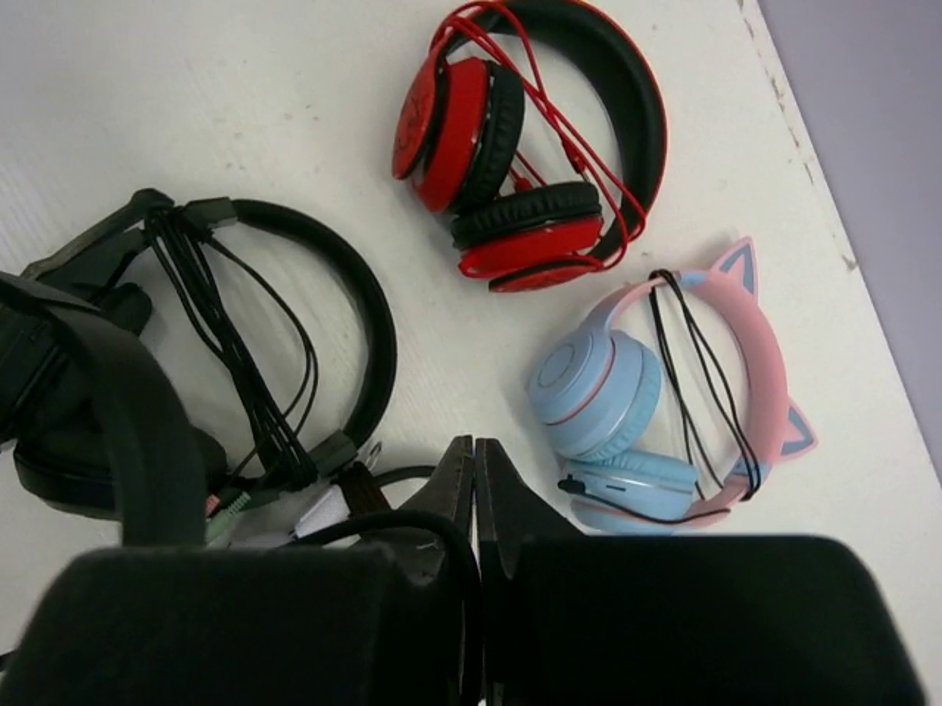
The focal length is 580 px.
1. If this photo were mirrored by mistake, on which side of the black headset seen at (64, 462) would the headphones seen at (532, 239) appear, right or left?
left
2. Suppose the image is a map with north at the top. Is the black headset north of the headphones?
no
3. Would the black headset have to move rightward in the picture to reach its centre?
yes
